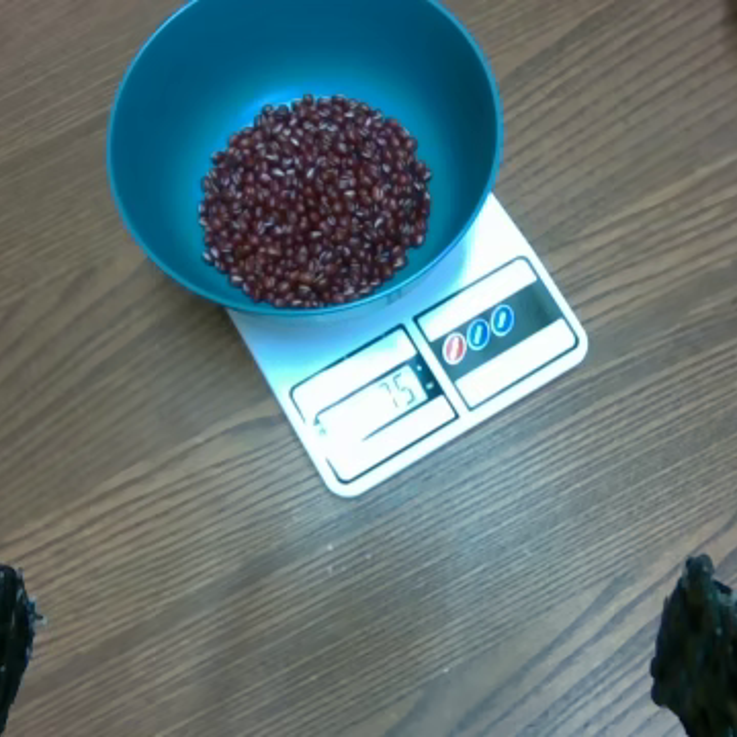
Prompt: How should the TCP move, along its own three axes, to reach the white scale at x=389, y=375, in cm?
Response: right by 1.8 centimeters / down by 7.8 centimeters / forward by 23.0 centimeters

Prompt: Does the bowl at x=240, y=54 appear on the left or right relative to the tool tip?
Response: left

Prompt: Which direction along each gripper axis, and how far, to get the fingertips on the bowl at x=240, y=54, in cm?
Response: left by 5.6 centimeters / up by 6.9 centimeters / forward by 29.2 centimeters

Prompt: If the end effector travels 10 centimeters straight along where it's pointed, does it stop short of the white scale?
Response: yes

